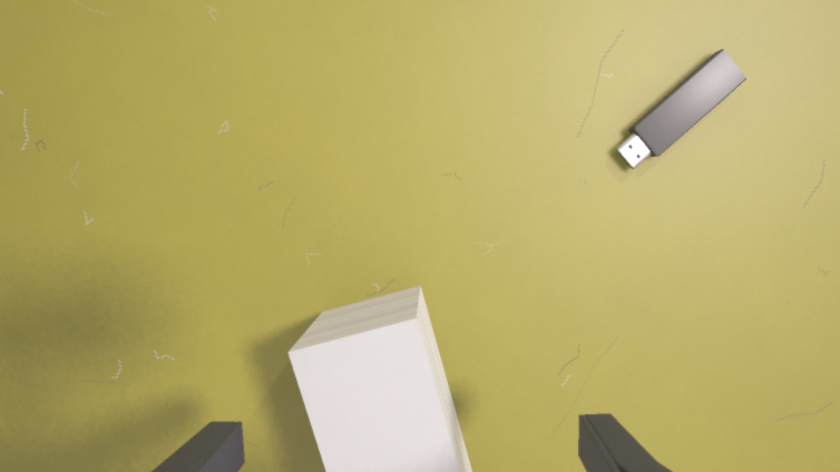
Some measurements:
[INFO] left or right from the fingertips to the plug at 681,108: right
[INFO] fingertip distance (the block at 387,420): 1.3 centimeters
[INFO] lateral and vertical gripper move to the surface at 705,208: right by 8.7 centimeters, then up by 4.9 centimeters
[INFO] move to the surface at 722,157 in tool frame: right by 9.1 centimeters, then up by 6.4 centimeters, then forward by 5.5 centimeters
